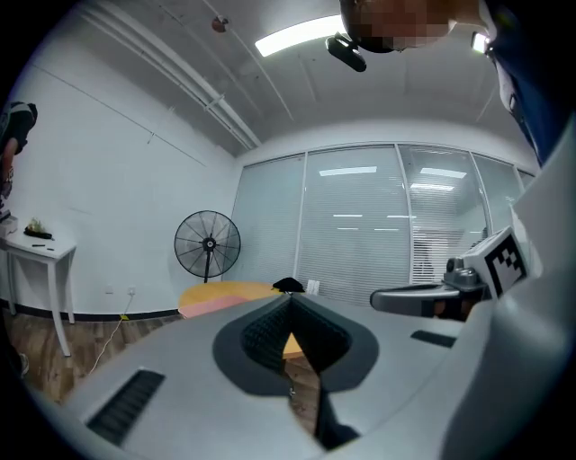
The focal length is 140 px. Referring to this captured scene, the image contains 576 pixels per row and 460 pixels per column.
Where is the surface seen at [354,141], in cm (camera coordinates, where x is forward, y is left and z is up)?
(134.5, -78.1, 105.6)

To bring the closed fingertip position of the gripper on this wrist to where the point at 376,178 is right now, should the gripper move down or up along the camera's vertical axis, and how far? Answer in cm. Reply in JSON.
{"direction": "up", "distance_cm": 58.5}

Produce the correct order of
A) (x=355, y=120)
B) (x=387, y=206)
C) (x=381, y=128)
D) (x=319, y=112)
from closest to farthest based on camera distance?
(x=387, y=206) < (x=381, y=128) < (x=355, y=120) < (x=319, y=112)

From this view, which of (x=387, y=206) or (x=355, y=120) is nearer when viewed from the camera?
(x=387, y=206)

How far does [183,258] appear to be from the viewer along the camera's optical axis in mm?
1171

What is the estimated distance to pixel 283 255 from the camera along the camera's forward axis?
1.427 m

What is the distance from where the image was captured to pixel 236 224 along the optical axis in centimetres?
179.9

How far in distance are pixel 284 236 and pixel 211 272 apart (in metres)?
0.944

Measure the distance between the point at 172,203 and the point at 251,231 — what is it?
1.023 metres

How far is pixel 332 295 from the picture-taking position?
1137 mm

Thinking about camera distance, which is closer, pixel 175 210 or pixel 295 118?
pixel 175 210

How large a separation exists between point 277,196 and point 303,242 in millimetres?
661

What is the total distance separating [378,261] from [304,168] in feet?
4.224

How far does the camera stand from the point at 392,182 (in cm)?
110.9

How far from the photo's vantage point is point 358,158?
1.306 m

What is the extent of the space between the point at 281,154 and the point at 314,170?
58.1 cm

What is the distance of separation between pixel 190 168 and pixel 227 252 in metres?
1.202

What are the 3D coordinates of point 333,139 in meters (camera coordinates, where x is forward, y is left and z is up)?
(1.461, -0.565, 1.134)

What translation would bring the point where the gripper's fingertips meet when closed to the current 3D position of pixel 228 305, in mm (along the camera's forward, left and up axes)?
(492, 309, -323)

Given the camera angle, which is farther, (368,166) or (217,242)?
(217,242)

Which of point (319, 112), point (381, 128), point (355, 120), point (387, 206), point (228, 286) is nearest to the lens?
point (228, 286)

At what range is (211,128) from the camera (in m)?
1.658

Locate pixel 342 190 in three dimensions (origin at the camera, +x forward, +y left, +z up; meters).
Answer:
(1.314, -0.561, 0.419)

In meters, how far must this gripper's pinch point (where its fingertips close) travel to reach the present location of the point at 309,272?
1.238

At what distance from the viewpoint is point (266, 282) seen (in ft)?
4.708

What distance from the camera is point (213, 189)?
1.800 metres

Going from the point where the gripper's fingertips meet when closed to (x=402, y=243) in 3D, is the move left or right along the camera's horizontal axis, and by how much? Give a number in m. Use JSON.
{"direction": "right", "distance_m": 0.997}
